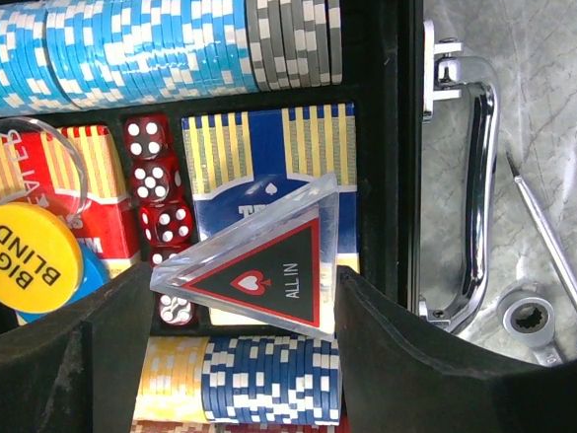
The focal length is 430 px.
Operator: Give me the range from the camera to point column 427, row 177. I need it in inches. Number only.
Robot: 7.5
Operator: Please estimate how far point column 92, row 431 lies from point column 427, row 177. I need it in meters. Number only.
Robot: 0.157
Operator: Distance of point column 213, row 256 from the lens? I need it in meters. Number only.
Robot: 0.142
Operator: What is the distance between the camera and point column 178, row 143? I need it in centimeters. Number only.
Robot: 16.9
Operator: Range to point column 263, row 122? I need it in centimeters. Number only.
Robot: 15.9
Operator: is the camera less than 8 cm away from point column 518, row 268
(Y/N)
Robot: N.
